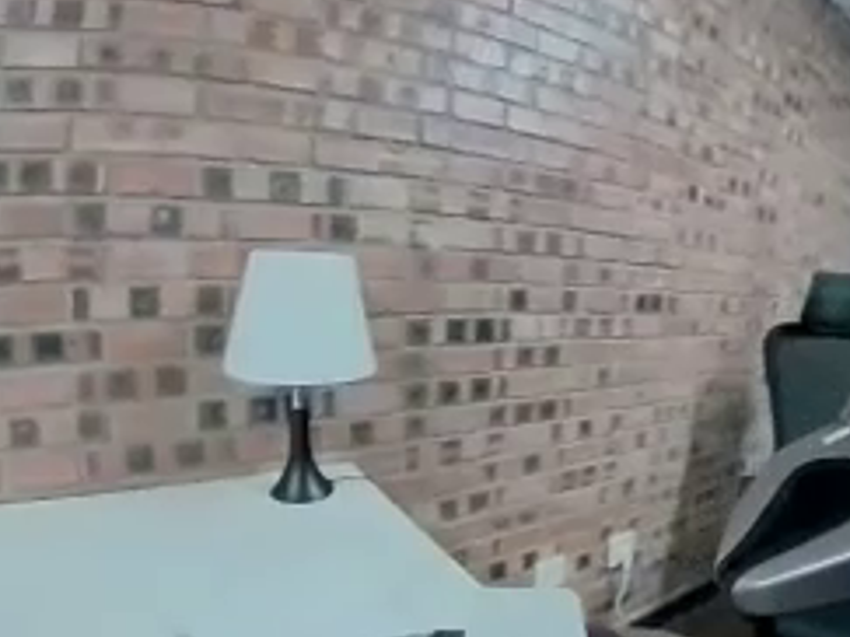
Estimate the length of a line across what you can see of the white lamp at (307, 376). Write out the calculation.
Real size: about 19.1 cm
Edge pixels: (229, 376), (372, 376)
Apparent size = 372 - 229 = 143 px
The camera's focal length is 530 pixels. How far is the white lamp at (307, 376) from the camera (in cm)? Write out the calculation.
Depth = focal length * real size / apparent size = 530 * 19.1 / 143 = 70.8 cm
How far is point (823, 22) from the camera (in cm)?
162.4
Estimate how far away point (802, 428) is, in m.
1.261
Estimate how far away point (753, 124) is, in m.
1.427
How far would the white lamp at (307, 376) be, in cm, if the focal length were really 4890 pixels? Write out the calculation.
Depth = focal length * real size / apparent size = 4890 * 19.1 / 143 = 653.1 cm
